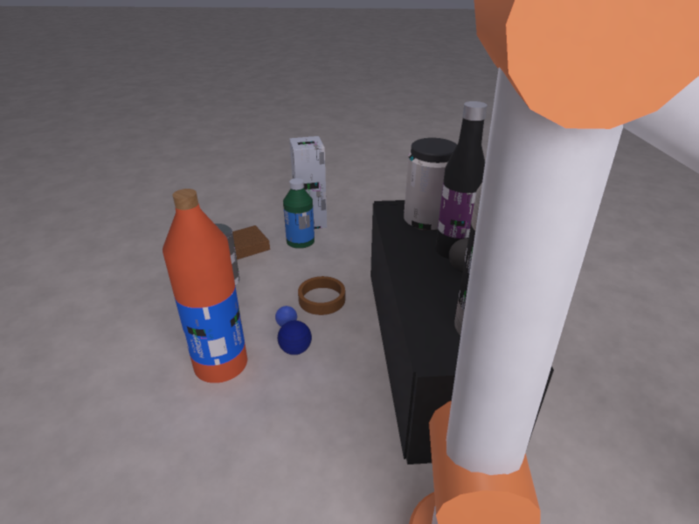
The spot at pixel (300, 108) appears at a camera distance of 196.0 cm.
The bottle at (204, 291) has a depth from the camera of 65.8 cm.
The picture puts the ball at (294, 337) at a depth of 77.5 cm.
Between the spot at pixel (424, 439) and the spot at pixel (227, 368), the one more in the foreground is the spot at pixel (424, 439).
